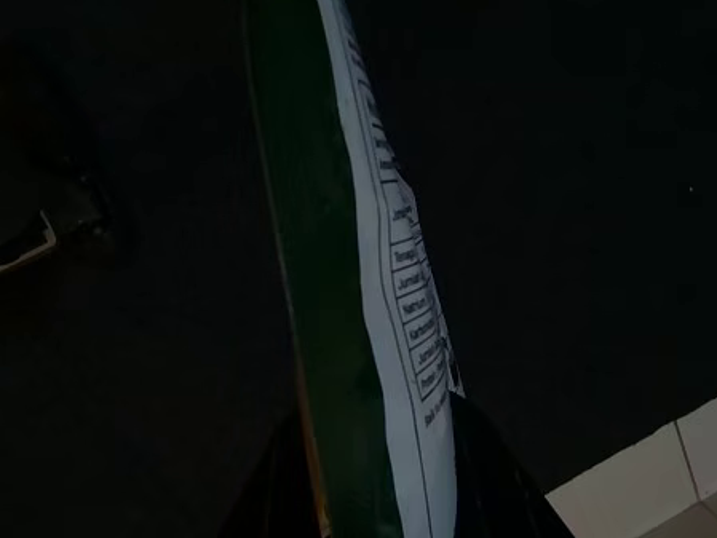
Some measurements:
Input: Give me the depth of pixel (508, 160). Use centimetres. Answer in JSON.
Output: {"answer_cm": 56.1}
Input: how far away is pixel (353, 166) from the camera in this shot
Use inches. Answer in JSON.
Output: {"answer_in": 2.8}
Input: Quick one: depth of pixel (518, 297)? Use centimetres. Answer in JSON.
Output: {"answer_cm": 58.5}
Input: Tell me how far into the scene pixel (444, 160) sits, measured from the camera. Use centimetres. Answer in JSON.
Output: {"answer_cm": 54.9}
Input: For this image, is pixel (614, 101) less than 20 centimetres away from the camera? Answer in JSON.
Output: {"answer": false}
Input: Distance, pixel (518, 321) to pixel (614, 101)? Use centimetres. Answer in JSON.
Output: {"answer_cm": 20.6}
